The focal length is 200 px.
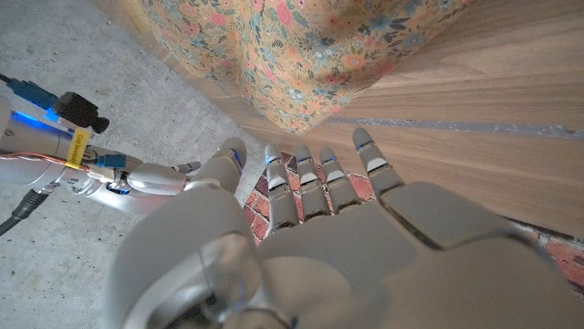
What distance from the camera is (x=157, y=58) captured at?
26.83 inches

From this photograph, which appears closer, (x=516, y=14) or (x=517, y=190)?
(x=516, y=14)

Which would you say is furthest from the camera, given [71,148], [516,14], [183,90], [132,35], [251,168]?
[251,168]

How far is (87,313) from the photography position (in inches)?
28.04

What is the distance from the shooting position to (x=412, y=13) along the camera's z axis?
0.459ft

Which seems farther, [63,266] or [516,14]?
[63,266]

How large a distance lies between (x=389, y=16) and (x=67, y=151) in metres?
0.30

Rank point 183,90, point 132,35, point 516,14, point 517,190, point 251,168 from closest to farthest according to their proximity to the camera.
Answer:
point 516,14
point 517,190
point 132,35
point 183,90
point 251,168

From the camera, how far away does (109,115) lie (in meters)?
0.64

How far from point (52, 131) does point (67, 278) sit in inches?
30.40

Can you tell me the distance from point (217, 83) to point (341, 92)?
45.0 centimetres

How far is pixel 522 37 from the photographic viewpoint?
0.15m

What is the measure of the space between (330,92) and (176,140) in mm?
697

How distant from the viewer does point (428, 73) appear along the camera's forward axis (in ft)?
0.72

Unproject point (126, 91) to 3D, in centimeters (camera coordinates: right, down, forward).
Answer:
(-51.6, -22.8, 65.2)

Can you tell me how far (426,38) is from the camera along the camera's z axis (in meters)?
0.16

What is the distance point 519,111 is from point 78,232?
40.83 inches

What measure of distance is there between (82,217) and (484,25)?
0.98 meters

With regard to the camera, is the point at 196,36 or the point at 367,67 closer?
the point at 367,67

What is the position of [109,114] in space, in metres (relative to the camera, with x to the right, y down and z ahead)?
(-0.559, -0.158, 0.638)

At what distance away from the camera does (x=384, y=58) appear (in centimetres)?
18.6

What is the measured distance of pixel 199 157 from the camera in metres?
0.84

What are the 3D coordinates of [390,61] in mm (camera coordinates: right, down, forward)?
(97, -93, 191)
